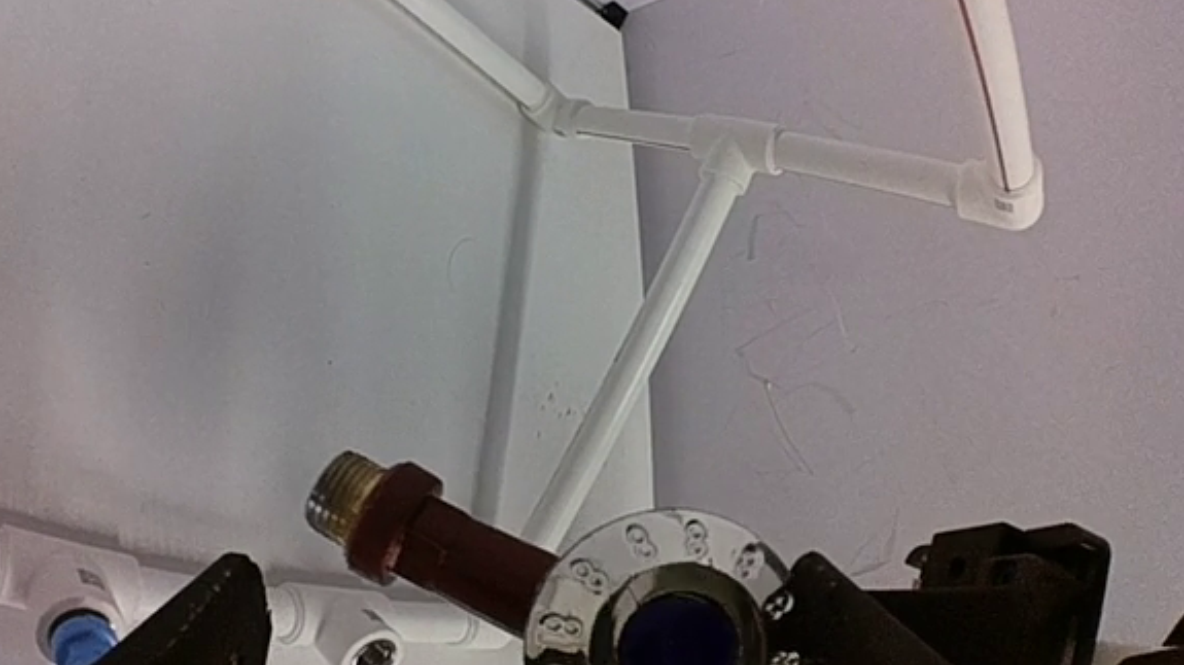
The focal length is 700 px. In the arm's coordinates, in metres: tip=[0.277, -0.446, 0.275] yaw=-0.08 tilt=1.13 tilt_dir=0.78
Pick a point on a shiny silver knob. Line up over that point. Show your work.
Shiny silver knob: pixel (670, 645)
Going straight down, the gripper lands at: (531, 591)
Gap right in the picture ≈ 0.002 m
Gap up in the picture ≈ -0.007 m
Picture right, in the arm's axes = (cos(yaw), sin(yaw)) = (cos(-0.08), sin(-0.08)) = (0.997, -0.080)
Picture up, in the arm's axes = (-sin(yaw), cos(yaw)) = (0.080, 0.997)
Move = gap right × picture right + gap up × picture up = 0.002 × (0.997, -0.080) + (-0.007) × (0.080, 0.997) = (0.001, -0.007) m
Target = tip + move = (0.277, -0.446) + (0.001, -0.007) = (0.278, -0.453) m
Length of the move = √(0.001² + (-0.007)²) = 0.007 m
Already lined up (within 0.02 m)? 0.007 < 0.02, so yes
